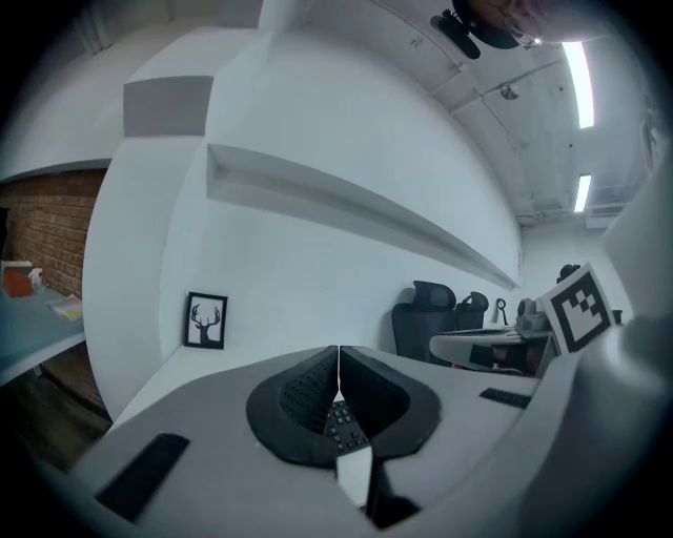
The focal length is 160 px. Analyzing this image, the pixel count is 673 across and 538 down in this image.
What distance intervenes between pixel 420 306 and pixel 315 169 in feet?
2.784

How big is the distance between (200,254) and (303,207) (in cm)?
46.7

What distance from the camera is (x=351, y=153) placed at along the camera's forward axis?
0.575m

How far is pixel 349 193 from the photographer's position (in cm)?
67.8

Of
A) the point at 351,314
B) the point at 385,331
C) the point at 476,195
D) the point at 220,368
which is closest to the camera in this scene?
the point at 220,368

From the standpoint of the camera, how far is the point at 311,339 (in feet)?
2.220

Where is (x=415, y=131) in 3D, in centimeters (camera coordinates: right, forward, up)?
(49.4, 76.1, 87.0)

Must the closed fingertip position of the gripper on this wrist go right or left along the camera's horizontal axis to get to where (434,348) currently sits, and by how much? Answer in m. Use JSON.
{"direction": "right", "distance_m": 0.099}

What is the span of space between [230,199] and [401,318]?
3.234 ft

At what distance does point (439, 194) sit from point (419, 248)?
1.199ft

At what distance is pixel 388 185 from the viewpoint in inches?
25.87

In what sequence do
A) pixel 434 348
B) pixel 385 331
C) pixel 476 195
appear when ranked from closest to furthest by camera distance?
pixel 434 348 → pixel 385 331 → pixel 476 195

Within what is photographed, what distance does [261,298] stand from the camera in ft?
1.948

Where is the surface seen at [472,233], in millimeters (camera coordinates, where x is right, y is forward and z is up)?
(1086, 1040, 280)

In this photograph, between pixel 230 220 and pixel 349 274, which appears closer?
pixel 230 220

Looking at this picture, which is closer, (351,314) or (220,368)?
(220,368)

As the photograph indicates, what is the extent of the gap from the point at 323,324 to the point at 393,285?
458 mm

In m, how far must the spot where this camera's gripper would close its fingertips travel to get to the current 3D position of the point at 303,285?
0.580

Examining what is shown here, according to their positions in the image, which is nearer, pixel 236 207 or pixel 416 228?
pixel 236 207

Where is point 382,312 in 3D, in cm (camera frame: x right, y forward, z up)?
(24.6, 84.8, -24.7)

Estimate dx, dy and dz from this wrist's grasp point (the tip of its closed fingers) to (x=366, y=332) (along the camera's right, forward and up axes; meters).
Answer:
(0.143, 0.693, -0.289)

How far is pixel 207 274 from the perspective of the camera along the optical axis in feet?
1.662

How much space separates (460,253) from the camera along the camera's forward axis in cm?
125.6

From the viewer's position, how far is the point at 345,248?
756 millimetres

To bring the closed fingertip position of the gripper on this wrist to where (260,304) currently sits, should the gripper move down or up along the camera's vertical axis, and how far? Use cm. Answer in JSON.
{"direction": "down", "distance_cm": 9.1}

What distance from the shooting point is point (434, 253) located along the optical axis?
1.068 metres

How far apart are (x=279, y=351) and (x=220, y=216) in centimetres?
60.6
